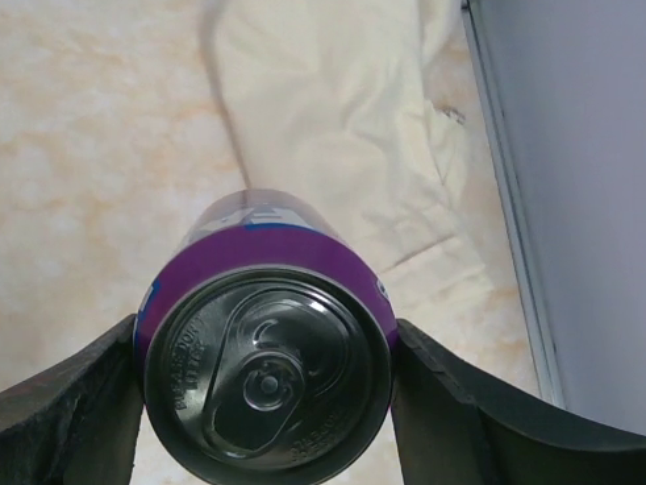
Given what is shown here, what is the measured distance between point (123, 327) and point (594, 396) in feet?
1.721

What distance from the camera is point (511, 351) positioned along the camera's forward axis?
50.3 cm

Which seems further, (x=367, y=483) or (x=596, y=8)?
(x=596, y=8)

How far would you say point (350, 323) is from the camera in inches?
4.42

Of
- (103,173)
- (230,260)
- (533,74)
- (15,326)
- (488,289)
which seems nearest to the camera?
(230,260)

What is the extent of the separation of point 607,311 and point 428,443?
1.530ft

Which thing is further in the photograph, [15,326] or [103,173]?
[103,173]

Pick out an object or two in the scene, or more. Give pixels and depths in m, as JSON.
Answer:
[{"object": "crumpled beige cloth", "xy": [325, 88], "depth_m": 0.434}, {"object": "purple aluminium drink can", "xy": [266, 385], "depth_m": 0.109}]

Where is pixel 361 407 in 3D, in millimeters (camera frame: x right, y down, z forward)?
(9, 37, 117)

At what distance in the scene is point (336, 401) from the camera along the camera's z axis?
0.116m

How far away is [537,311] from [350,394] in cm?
47.7

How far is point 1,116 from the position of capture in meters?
0.397

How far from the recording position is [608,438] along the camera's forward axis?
64mm

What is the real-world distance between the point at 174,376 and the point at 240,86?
1.188 ft

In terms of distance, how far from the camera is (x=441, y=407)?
0.093 m

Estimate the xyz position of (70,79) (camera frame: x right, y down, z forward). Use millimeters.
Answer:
(-212, -137, 419)

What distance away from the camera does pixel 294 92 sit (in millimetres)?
431

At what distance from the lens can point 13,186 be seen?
391 mm
